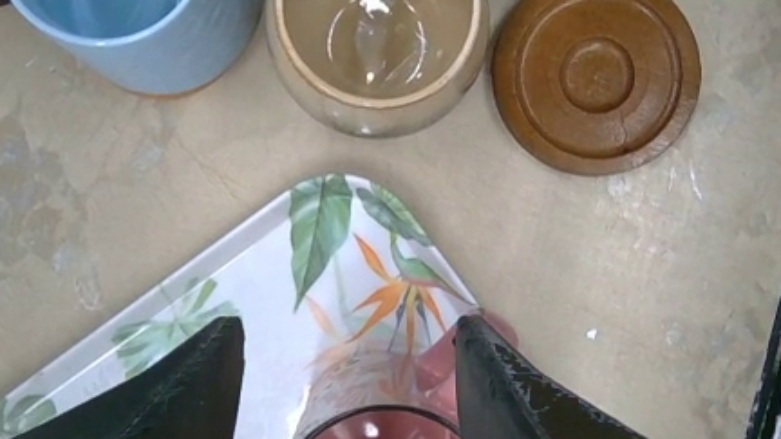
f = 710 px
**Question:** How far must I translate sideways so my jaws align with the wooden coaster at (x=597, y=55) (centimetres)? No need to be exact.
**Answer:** Right: 12 centimetres.

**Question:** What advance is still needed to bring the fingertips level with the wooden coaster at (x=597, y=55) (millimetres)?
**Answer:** 233 millimetres.

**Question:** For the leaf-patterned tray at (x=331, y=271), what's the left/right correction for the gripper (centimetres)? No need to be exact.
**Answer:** Left: 2 centimetres.

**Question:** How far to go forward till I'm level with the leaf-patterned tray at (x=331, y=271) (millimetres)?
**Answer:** 152 millimetres.

